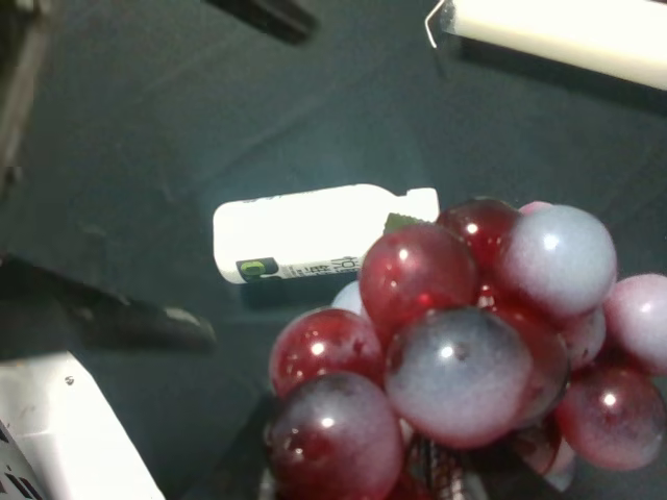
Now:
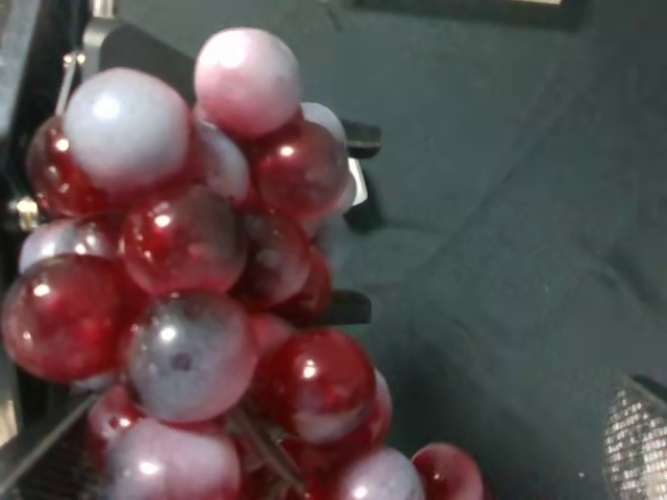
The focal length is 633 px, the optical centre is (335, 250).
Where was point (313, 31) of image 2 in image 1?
[413, 74]
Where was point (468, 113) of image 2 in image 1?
[552, 179]
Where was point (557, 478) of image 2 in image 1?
out of view
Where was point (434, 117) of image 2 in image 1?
[517, 177]
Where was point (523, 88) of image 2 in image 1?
[612, 165]
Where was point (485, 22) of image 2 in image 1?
[584, 94]
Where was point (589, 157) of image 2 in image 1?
out of view
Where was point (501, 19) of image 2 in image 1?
[601, 94]
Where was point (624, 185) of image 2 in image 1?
out of view
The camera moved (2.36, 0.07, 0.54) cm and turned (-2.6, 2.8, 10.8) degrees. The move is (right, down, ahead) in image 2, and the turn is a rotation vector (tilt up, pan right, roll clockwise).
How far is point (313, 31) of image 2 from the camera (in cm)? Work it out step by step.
Same point in image 1: (413, 74)
Lens distortion: small
With the camera's turn undone = (413, 74) rotated by (2.6, -2.8, -10.8) degrees = (345, 35)
Parallax in x = 345 - 313 = 32 px
Pixels from centre = 345 - 335 = 10 px
Depth = (focal length × move right - pixels from centre × move ahead) / parallax = (633 × 2.36 - 10 × 0.54) / 32 = (1493.88 - 5.4) / 32 = 1488.48 / 32 = 46.5 cm
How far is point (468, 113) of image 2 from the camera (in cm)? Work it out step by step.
Same point in image 1: (552, 179)
Lens distortion: small
With the camera's turn undone = (552, 179) rotated by (2.6, -2.8, -10.8) degrees = (500, 115)
Parallax in x = 500 - 468 = 32 px
Pixels from centre = 500 - 335 = 165 px
Depth = (focal length × move right - pixels from centre × move ahead) / parallax = (633 × 2.36 - 165 × 0.54) / 32 = (1493.88 - 89.1) / 32 = 1404.78 / 32 = 43.9 cm
